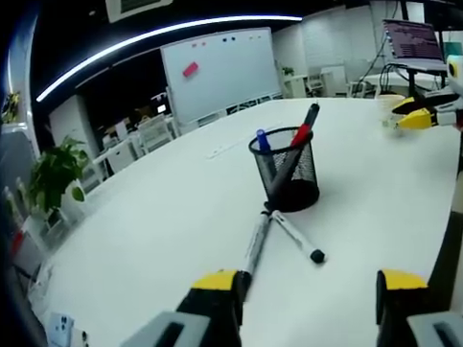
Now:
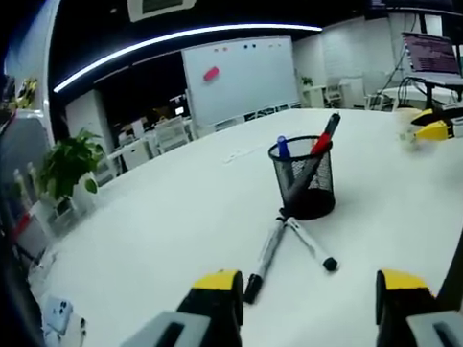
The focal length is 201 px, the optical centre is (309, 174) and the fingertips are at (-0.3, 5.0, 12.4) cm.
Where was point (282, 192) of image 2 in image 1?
[265, 185]
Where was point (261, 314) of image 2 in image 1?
[254, 311]
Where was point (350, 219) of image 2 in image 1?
[334, 209]
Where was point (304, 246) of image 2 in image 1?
[290, 239]
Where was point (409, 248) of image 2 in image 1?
[397, 238]
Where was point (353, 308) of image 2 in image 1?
[345, 301]
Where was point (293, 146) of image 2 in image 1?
[273, 138]
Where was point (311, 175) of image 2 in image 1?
[293, 167]
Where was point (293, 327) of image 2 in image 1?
[287, 322]
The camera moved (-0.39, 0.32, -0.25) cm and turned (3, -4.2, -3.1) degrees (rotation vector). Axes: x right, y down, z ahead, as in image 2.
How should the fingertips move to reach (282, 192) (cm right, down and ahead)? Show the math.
Match in image 1: (265, 185)
Lens distortion: small
Corrected for the turn = (265, 185) rotated by (-3, 4.2, 3.1) degrees = (279, 193)
Disparity in x = 279 − 282 = -3 px, too small to triangulate
Depth by eye ≈ 28.0 cm
Right of the camera = (x − centre x) × depth / focal length = (282 − 309) × 28.0 / 201 = -3.8 cm
Down from the camera = (y − centre y) × depth / focal length = (192 − 174) × 28.0 / 201 = 2.5 cm
From the fingertips = (right, down, depth) − fingertips = (-3.8, 2.5, 28.0) − (-0.3, 5.0, 12.4) = (-3.5, -2.5, 15.6) cm
Between the fingers? no
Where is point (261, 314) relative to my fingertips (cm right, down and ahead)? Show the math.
Match in image 1: (254, 311)
Lens distortion: too large to triangulate
Depth by eye ≈ 15.5 cm
Right of the camera ≈ -4.6 cm
Down from the camera ≈ 13.4 cm
From the fingertips = (right, down, depth) − fingertips = (-4.6, 13.4, 15.5) − (-0.3, 5.0, 12.4) = (-4.3, 8.4, 3.1) cm
Between the fingers? no
